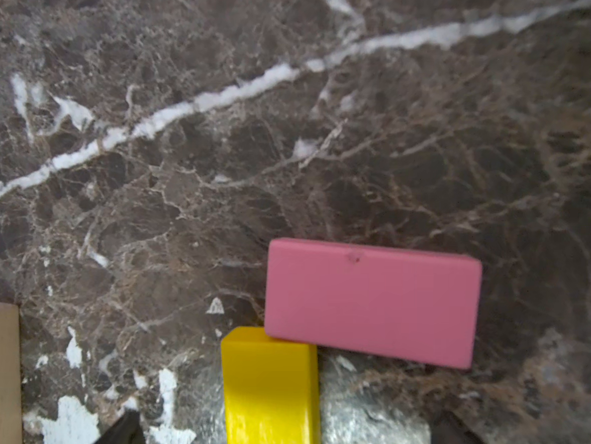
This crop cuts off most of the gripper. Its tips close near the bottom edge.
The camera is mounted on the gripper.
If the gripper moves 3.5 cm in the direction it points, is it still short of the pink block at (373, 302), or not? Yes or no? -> No.
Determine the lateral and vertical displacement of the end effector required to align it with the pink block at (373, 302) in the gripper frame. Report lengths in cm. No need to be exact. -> Right by 2 cm, up by 3 cm.
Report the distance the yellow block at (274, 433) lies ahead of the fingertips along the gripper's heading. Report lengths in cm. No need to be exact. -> 1 cm.
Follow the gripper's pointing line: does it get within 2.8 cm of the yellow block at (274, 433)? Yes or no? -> Yes.
